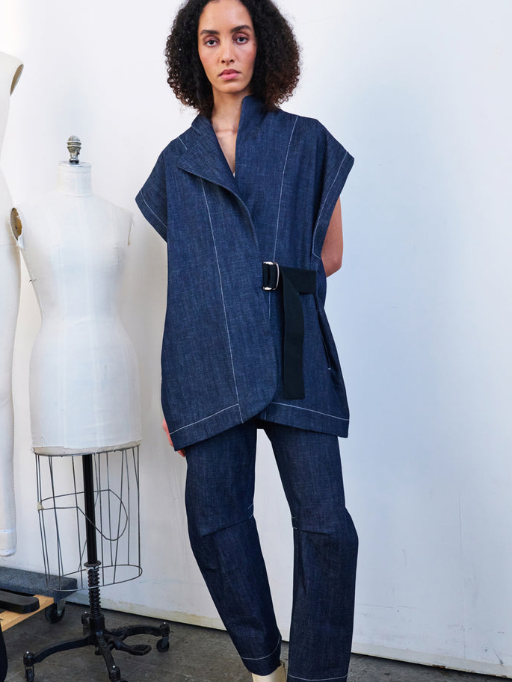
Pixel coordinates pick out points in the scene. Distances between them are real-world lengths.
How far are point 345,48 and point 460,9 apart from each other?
1.05ft

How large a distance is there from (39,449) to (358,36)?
1.44 meters

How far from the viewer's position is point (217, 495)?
5.01 feet

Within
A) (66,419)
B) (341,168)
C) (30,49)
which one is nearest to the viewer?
(341,168)

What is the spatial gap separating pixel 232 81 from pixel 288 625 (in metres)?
1.59

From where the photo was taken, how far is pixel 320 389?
4.96 feet

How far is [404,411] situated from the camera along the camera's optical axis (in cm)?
204

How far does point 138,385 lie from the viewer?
6.63ft

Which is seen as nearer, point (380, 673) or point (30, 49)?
point (380, 673)

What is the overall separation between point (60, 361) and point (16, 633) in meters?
1.09

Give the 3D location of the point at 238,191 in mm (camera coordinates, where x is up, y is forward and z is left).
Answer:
(314, 1530, 38)

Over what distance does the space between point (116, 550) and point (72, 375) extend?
91 cm

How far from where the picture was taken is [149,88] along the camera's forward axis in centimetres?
240

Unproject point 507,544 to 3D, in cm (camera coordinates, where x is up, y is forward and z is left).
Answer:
(-53, 191, -66)

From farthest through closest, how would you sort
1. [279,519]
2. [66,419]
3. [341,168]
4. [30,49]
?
[30,49] → [279,519] → [66,419] → [341,168]

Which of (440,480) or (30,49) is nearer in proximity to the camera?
(440,480)

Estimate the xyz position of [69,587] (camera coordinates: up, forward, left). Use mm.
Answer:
(-875, 2526, 660)

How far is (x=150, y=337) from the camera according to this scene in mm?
2430

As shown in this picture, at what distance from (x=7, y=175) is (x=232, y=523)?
178cm

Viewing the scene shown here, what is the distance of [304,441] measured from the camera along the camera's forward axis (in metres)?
1.50

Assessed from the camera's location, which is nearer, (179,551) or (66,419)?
(66,419)

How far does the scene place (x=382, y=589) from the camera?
6.79 feet

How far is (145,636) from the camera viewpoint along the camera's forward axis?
2.30 m
